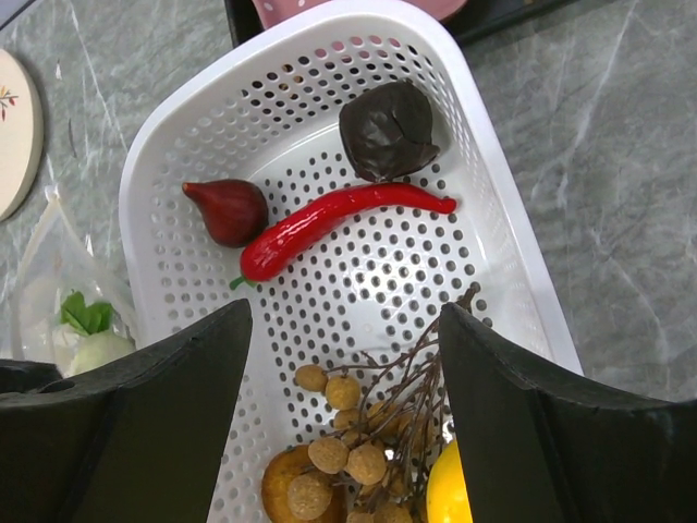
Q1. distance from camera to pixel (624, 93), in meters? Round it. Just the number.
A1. 0.25

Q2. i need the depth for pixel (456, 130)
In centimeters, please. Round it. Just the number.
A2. 25

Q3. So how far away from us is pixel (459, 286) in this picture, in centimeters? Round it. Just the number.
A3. 29

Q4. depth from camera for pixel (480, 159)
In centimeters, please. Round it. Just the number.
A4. 21

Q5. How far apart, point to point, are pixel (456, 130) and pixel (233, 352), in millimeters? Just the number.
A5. 188

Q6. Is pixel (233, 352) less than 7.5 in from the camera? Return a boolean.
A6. True

